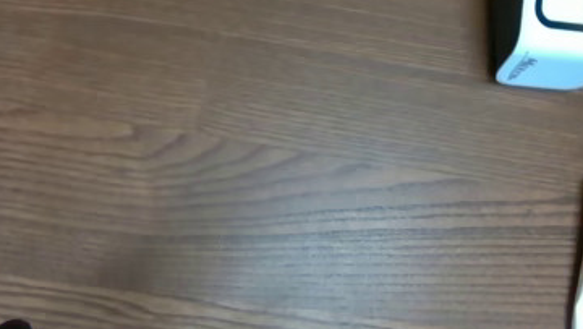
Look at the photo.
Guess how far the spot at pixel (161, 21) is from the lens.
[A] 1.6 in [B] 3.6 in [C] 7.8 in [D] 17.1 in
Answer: D
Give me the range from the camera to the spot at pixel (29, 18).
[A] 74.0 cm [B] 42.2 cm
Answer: B
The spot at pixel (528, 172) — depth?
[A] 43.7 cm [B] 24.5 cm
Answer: A
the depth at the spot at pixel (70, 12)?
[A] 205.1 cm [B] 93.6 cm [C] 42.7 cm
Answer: C
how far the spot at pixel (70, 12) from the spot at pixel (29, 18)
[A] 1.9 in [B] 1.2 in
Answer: B
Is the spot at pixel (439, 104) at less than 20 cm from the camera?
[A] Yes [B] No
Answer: B
